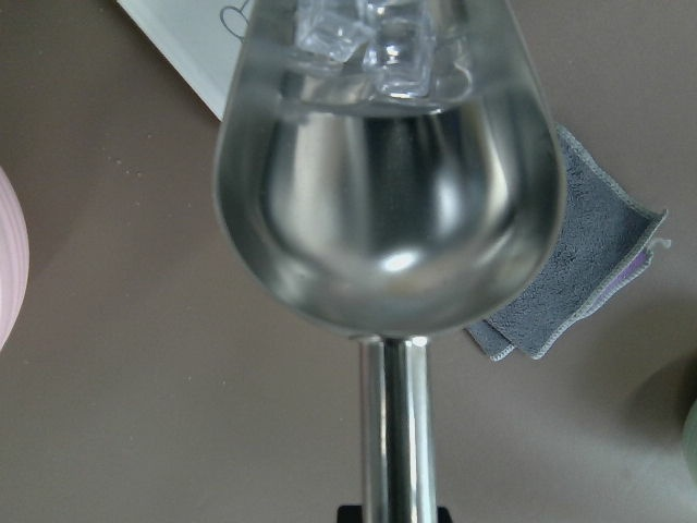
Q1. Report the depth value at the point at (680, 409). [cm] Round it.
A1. I'd estimate 39 cm.

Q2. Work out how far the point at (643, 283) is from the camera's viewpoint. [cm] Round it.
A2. Around 36 cm.

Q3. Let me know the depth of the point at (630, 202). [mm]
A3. The point at (630, 202) sits about 338 mm away.

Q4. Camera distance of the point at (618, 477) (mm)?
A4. The camera is 408 mm from the point at (618, 477).

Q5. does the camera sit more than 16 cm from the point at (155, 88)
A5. yes

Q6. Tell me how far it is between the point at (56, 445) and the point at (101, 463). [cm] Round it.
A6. Roughly 3 cm.

